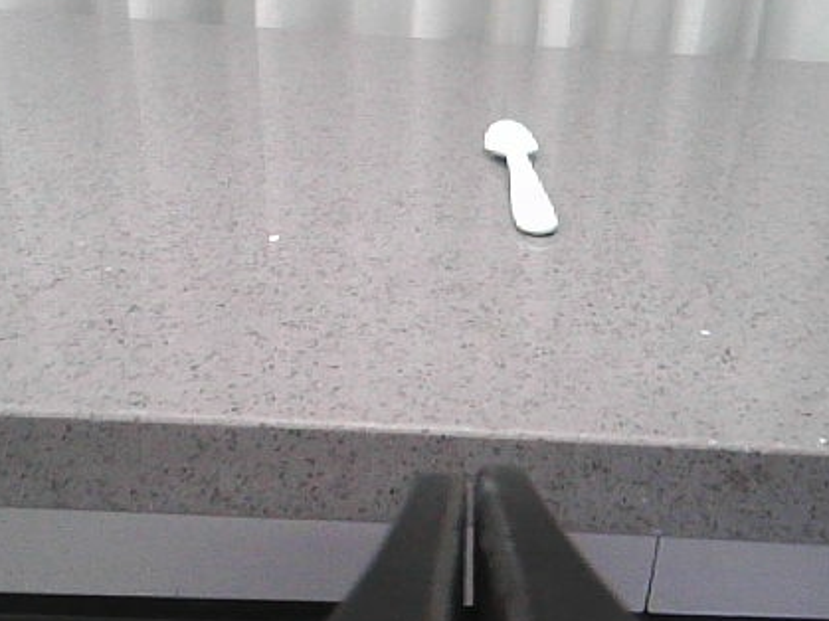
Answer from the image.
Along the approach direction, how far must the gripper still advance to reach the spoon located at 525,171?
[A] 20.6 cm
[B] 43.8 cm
[B] 43.8 cm
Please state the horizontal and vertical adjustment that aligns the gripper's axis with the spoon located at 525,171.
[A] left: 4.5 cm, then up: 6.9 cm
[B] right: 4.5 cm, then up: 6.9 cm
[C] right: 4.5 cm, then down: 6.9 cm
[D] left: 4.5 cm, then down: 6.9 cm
[C] right: 4.5 cm, then down: 6.9 cm
